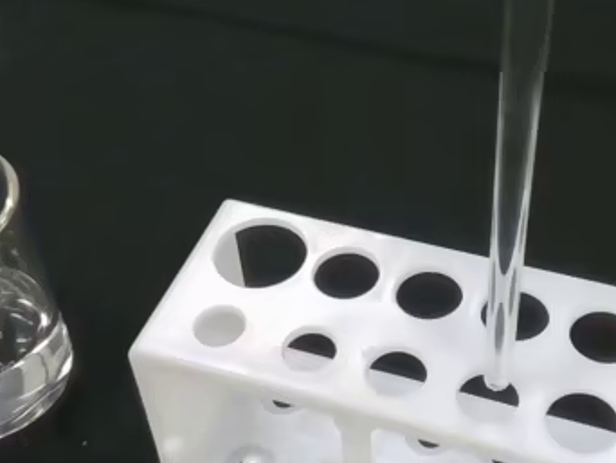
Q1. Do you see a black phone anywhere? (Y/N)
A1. N

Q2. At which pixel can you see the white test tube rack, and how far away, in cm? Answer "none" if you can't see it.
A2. [550, 449], 31.3 cm

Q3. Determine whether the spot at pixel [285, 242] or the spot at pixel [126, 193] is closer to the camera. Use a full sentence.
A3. Looking at the spot at pixel [285, 242] and the spot at pixel [126, 193], the camera sits closer to the spot at pixel [285, 242].

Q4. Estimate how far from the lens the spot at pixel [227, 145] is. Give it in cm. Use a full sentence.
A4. In camera coordinates, the spot at pixel [227, 145] has a depth of 54.8 cm.

